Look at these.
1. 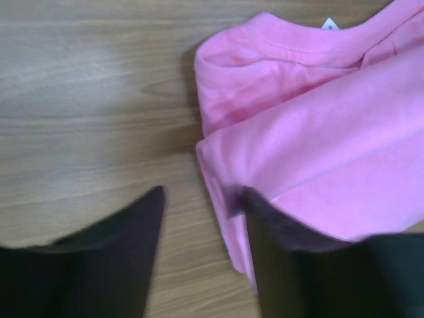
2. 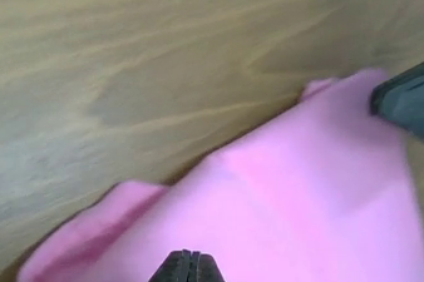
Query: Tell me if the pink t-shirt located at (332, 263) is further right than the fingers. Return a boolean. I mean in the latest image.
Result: true
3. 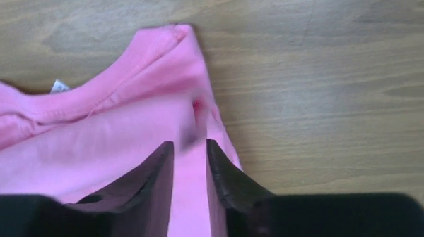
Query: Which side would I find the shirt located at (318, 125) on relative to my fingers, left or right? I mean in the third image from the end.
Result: right
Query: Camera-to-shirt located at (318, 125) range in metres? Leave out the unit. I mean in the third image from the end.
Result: 0.158
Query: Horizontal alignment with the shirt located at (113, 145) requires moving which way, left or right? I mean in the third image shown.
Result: left
